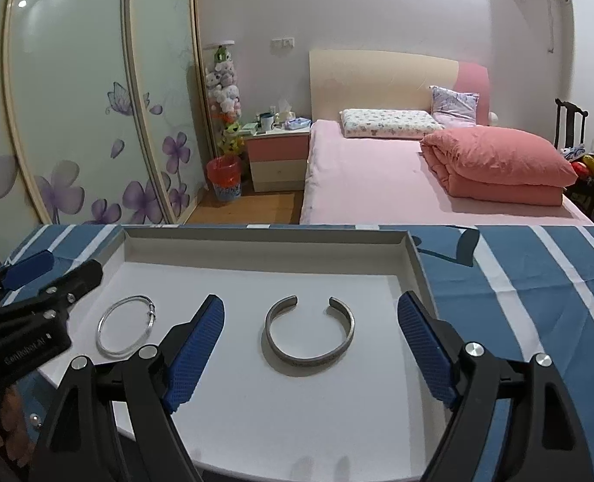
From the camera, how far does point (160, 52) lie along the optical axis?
1204mm

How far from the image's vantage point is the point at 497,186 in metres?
0.820

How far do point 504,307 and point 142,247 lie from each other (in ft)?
1.287

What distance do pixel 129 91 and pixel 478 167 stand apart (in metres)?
1.691

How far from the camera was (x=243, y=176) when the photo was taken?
2.058m

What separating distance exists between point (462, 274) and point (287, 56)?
6.640 ft

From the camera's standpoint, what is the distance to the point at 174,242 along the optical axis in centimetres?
27.7

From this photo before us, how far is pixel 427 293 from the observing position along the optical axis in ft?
0.581

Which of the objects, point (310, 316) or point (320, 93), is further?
point (320, 93)

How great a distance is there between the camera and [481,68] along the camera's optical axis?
4.655 feet

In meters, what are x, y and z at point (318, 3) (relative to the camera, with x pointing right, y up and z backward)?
(0.127, 1.739, -1.369)

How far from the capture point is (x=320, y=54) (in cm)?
159.0

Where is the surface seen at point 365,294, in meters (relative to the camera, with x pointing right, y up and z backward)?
(0.059, -0.047, -0.221)

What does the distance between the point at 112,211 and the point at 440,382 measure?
140.5 centimetres

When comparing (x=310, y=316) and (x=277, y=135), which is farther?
(x=277, y=135)

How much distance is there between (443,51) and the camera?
1444 mm

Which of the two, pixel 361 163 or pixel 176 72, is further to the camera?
pixel 176 72
